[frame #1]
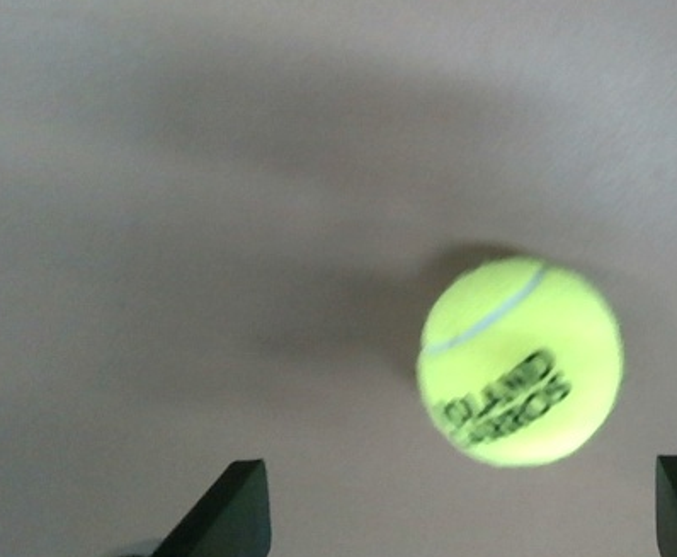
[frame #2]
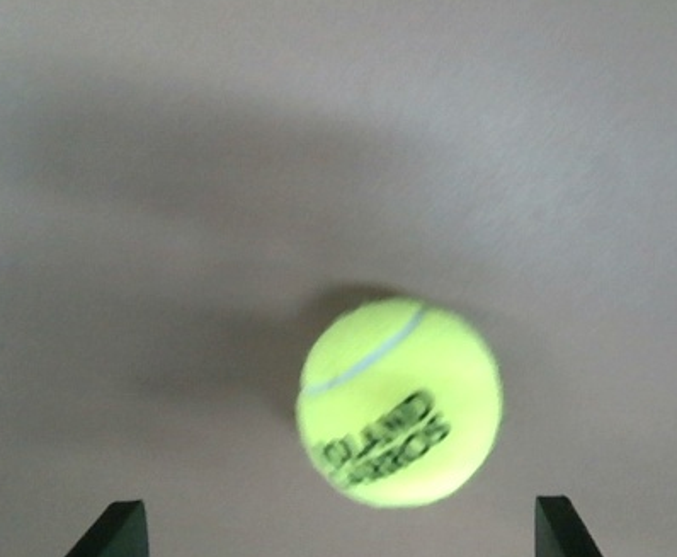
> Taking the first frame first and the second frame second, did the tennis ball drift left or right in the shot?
left
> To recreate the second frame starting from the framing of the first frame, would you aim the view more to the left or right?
right
